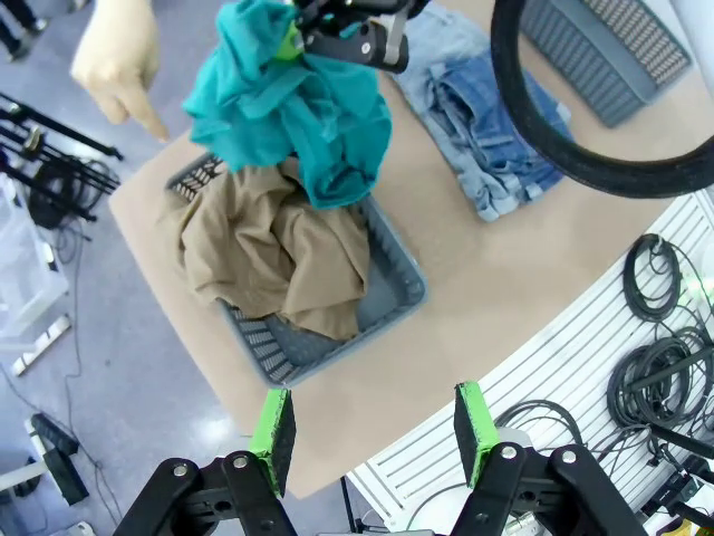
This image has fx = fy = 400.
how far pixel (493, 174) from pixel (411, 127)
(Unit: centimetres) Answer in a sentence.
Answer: My estimate is 15.5 centimeters.
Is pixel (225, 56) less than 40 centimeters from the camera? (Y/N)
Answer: Y
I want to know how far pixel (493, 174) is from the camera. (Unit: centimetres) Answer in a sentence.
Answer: It's 54.0 centimeters away.
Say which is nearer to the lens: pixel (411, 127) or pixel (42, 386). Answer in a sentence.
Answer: Pixel (411, 127) is closer to the camera.
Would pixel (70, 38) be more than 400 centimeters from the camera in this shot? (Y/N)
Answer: N
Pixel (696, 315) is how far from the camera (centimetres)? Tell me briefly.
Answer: Close to 69.0 centimeters.
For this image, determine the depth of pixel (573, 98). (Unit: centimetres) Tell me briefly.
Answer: 60.6 centimeters from the camera.
